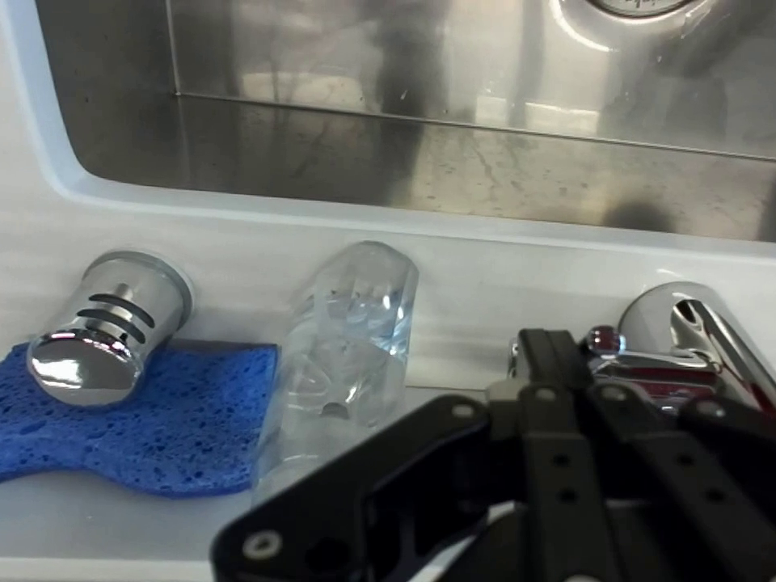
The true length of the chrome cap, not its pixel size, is 6.9 centimetres.
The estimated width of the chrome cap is 4.0 centimetres.
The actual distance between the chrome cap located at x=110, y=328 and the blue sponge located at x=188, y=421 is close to 4.8 centimetres.
